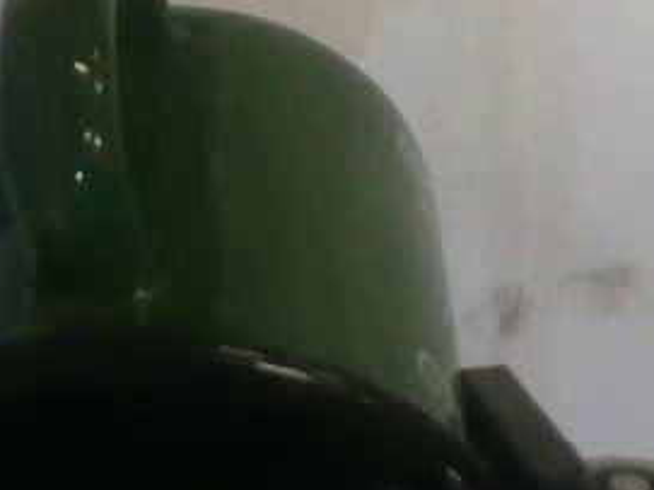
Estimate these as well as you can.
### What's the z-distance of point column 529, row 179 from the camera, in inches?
12 in.

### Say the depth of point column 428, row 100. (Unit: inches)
11 in.

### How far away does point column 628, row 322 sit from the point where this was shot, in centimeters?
30 cm.

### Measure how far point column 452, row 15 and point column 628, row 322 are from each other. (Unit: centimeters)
7 cm.

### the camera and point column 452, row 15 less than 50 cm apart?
Yes.

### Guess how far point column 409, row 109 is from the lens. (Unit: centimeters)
29 cm.

